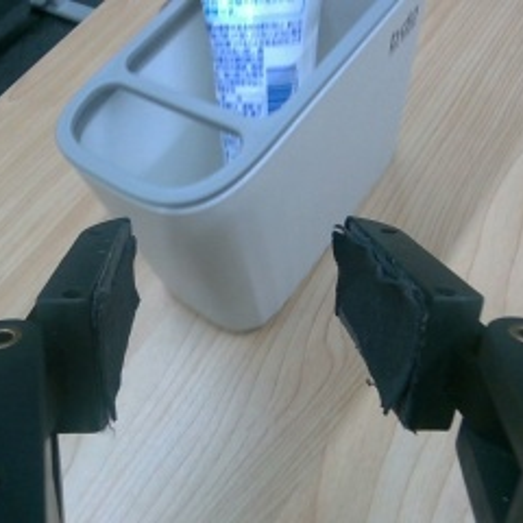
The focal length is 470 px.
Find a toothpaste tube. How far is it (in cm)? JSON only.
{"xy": [260, 29], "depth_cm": 16.2}
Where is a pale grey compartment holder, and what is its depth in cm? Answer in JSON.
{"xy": [234, 219], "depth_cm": 14.5}
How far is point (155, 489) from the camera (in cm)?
20.6
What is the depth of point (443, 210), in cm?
23.7
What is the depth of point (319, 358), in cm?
21.6
